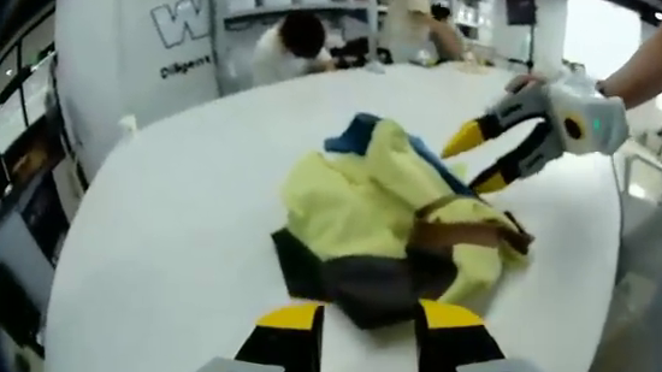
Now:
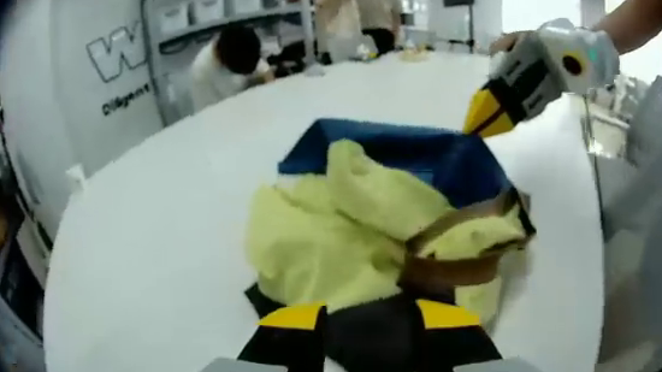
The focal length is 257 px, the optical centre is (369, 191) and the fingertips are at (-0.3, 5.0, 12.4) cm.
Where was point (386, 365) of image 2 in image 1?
[388, 313]
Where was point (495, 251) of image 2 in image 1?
[494, 224]
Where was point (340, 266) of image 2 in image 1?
[360, 223]
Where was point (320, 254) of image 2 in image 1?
[346, 211]
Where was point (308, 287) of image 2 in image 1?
[328, 232]
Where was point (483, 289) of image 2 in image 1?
[481, 251]
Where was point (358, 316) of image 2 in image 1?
[365, 266]
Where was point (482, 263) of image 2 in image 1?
[481, 229]
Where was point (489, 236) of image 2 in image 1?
[488, 209]
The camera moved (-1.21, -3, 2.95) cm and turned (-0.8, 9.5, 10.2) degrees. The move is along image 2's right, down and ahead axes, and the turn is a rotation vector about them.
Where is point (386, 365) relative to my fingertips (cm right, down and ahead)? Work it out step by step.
In image 1: (388, 313)
Lens distortion: too large to triangulate
Depth by eye ~ 12.9 cm
Right of the camera ~ 1.0 cm
Down from the camera ~ 10.5 cm
From the fingertips = (right, down, depth) - fingertips = (1.0, 10.5, 12.9) - (-0.3, 5.0, 12.4) = (1.3, 5.5, 0.5) cm
Between the fingers? no
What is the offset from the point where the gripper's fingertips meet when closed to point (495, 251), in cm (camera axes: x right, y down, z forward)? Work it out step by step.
In image 1: (494, 224)
Lens distortion: too large to triangulate
Depth by eye ~ 16.0 cm
Right of the camera ~ 8.7 cm
Down from the camera ~ 4.1 cm
From the fingertips = (right, down, depth) - fingertips = (8.7, 4.1, 16.0) - (-0.3, 5.0, 12.4) = (9.0, -0.9, 3.6) cm
Between the fingers? no
